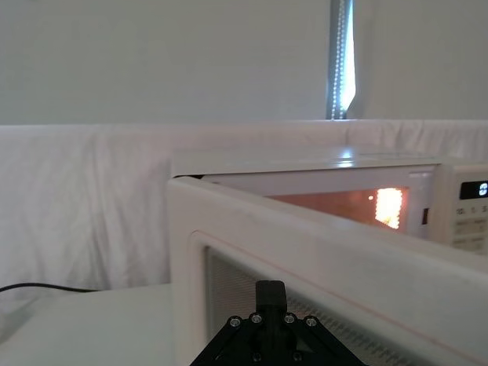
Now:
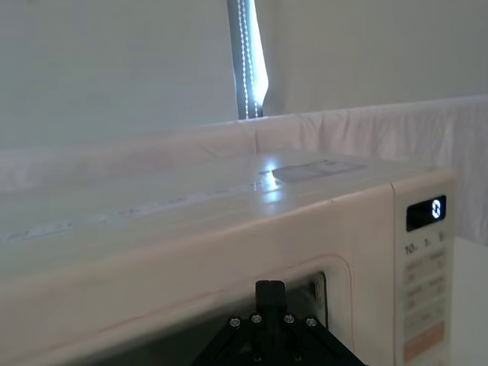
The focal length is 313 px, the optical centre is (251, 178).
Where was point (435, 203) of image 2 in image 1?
[483, 185]
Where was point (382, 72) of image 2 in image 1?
[459, 90]
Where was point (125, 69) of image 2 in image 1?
[246, 72]
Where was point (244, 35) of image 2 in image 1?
[340, 51]
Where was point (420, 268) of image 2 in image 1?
[466, 226]
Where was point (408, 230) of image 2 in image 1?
[460, 198]
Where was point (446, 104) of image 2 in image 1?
out of view
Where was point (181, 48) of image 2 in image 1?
[289, 58]
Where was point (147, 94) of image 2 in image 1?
[259, 92]
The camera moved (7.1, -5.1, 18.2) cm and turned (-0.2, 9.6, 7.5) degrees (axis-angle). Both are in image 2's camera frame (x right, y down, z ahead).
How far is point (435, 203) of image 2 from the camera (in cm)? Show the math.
In image 1: (483, 185)
Lens distortion: small
Without the rotation = (483, 185) rotated by (0.2, -9.6, -7.5) degrees = (409, 159)
Shift in y = 159 − 203 = -44 px
Pixels from centre = 159 − 178 = -19 px
Depth = (focal length × move down − pixels from centre × move ahead) ÷ shift = (313 × (-5.1) − (-19) × 18.2) ÷ (-44) = (-1596.3 − (-345.8)) ÷ (-44) = -1250.5 ÷ (-44) = 28.4 cm
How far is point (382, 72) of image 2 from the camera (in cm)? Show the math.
In image 1: (459, 90)
Lens distortion: small
Without the rotation = (459, 90) rotated by (0.2, -9.6, -7.5) degrees = (379, 75)
Shift in x = 379 − 382 = -3 px, too small to triangulate
Depth by eye ≈ 89.5 cm
